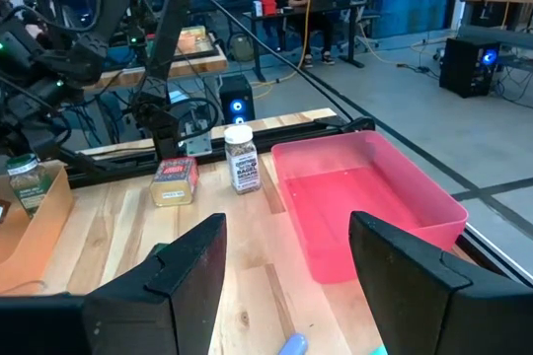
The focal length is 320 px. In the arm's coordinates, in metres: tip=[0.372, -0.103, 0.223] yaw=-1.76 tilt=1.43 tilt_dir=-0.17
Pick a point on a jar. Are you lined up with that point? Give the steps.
Jar: at (242, 158)
Going straight down, the gripper lands: below the picture
Error right in the picture ~ -0.070 m
Error up in the picture ~ 0.388 m
Picture right, in the arm's axes = (cos(yaw), sin(yaw)) = (cos(-1.76), sin(-1.76)) = (-0.188, -0.982)
Picture up, in the arm's axes = (-sin(yaw), cos(yaw)) = (0.982, -0.188)
Move = error right * picture right + error up * picture up = -0.070 * (-0.188, -0.982) + 0.388 * (0.982, -0.188) = (0.394, -0.004) m
New position = tip + move = (0.372, -0.103) + (0.394, -0.004) = (0.766, -0.107) m
Distance to move = sqrt(0.394**2 + (-0.004)**2) = 0.394 m
Lined up (within 0.02 m)? 0.394 >= 0.02, so no
